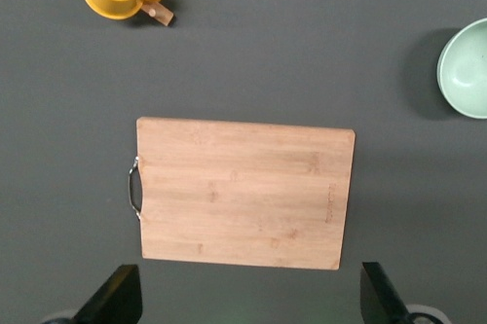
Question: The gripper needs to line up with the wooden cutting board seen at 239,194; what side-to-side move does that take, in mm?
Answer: left: 49 mm

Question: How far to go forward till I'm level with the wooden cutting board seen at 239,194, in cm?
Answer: 43.3 cm

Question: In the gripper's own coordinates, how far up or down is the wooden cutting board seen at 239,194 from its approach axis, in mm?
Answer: down: 54 mm

